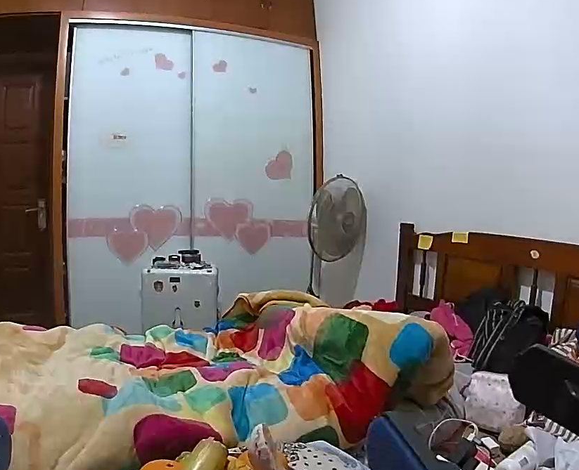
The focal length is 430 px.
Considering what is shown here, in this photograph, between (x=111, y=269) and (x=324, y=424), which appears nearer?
(x=324, y=424)

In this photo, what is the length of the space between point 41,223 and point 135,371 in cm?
195.1

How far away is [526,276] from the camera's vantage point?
1407mm

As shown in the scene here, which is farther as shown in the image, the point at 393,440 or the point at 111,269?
the point at 111,269

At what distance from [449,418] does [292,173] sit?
186.6 cm

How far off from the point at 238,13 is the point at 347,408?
2.33 meters

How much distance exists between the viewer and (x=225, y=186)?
2.40m

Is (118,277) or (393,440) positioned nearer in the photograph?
(393,440)

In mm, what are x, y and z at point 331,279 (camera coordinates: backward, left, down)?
(-2462, -239, 246)

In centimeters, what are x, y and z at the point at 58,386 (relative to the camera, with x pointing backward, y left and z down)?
(-71.0, 43.8, 28.9)

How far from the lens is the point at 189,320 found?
192.7 cm

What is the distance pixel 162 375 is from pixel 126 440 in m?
0.33

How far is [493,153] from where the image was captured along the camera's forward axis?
154.1 cm

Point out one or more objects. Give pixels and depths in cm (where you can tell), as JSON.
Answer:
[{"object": "colourful quilt", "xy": [160, 380]}, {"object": "wooden headboard", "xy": [561, 275], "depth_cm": 126.5}]

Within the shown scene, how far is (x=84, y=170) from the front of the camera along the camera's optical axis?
81.21 inches

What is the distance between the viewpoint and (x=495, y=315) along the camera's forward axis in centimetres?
124.8

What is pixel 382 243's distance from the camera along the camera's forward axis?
2.16 metres

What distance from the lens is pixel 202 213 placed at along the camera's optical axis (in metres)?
2.34
